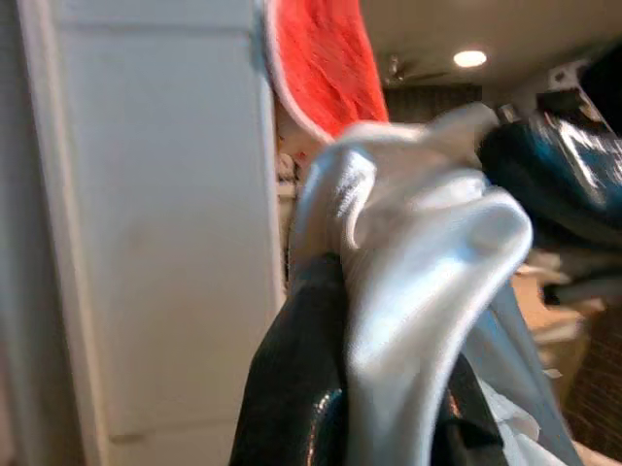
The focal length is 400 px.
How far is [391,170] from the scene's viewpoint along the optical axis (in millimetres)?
97

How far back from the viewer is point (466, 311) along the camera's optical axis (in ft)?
0.20

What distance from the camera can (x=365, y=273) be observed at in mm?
64

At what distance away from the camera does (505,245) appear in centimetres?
6.9

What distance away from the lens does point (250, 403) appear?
2.33 inches

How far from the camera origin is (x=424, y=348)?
0.06 m

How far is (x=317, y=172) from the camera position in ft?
0.34

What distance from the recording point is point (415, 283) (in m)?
0.06

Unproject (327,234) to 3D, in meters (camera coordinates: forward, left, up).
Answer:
(0.096, -0.003, -0.001)

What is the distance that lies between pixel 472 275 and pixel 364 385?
1.01 inches

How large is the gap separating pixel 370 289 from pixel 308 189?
50 millimetres

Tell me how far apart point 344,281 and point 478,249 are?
0.078ft

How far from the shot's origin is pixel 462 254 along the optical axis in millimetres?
66

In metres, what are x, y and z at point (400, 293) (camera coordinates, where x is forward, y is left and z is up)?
(0.061, -0.013, -0.009)

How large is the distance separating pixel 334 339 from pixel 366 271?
12 millimetres

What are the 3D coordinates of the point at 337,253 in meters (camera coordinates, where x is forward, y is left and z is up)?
(0.087, -0.005, -0.005)
